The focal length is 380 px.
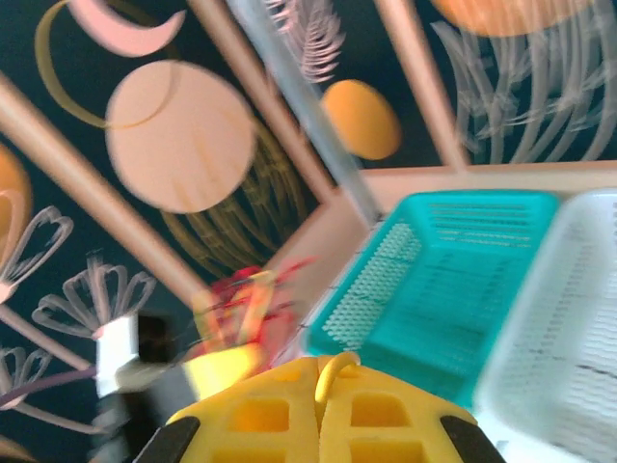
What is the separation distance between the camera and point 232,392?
0.072m

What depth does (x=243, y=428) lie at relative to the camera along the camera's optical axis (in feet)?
0.231

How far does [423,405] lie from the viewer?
66mm

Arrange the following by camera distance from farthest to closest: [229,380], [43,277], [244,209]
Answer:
[244,209] > [43,277] > [229,380]

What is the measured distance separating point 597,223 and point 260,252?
0.551 meters

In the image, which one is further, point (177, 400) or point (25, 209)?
point (25, 209)

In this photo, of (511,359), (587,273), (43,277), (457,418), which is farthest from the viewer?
(43,277)

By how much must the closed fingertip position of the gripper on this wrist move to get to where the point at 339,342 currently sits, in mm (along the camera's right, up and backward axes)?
(48, -136, -511)

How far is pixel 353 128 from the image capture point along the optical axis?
0.780 m

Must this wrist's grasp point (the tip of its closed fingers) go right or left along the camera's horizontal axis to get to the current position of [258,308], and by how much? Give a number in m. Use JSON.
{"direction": "left", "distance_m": 0.035}

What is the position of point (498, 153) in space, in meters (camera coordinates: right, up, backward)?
(0.304, 0.130, -0.604)

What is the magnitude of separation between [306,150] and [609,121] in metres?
0.513

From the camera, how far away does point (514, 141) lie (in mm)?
570

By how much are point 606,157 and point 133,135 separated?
687 millimetres

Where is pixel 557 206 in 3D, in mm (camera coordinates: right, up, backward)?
(335, 38, -507)

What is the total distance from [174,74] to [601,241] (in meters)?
0.685

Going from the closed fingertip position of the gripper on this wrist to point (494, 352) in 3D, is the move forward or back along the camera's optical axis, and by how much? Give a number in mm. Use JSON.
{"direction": "forward", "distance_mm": 309}

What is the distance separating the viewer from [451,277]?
64.1 centimetres

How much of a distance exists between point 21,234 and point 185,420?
1.976 feet

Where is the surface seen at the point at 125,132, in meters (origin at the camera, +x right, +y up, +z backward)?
(-0.288, 0.162, -0.597)

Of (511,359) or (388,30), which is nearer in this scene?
(511,359)

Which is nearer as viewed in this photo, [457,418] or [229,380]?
[457,418]

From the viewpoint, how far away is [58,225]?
55.4 centimetres

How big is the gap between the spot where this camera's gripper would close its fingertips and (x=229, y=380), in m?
0.152

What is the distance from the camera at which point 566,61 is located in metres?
0.451

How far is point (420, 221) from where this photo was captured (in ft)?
2.297

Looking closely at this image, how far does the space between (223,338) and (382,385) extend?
0.654ft
